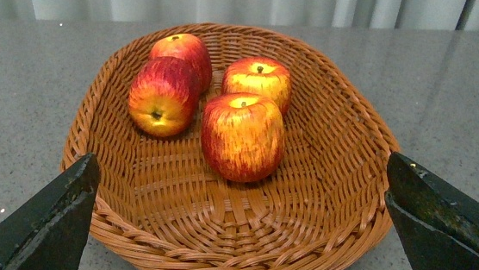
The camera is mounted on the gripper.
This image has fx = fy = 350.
What's the vertical misalignment between the gripper heading and the apple basket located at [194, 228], seen in the wrist cam in centimetres? Use signs: + is down.
Answer: 14.1
depth of the apple basket
[centimetres]
Answer: 24.5
gripper has to go right for the glossy red-and-yellow apple located at [186, 47]? (yes/no)
Answer: no
